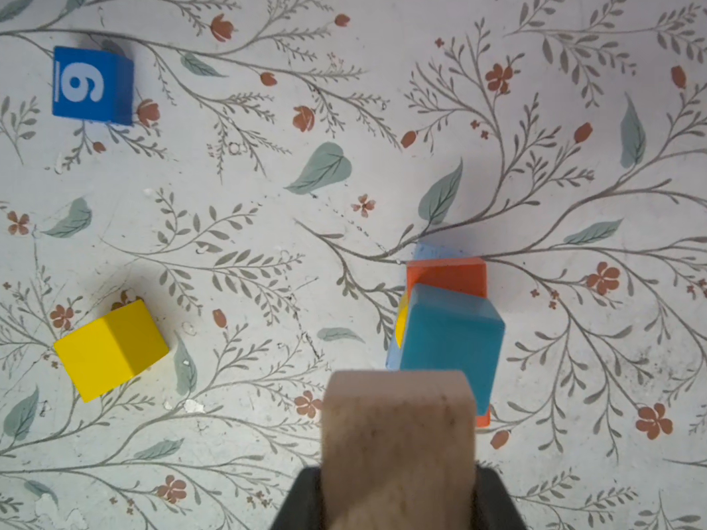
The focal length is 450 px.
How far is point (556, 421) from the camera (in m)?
0.23
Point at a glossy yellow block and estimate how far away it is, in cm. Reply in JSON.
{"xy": [114, 346], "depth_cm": 20.3}
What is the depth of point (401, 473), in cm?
8.2
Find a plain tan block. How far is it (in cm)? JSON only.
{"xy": [397, 418], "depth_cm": 8.2}
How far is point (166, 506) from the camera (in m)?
0.24
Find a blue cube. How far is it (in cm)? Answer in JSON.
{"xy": [91, 73], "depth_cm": 20.5}
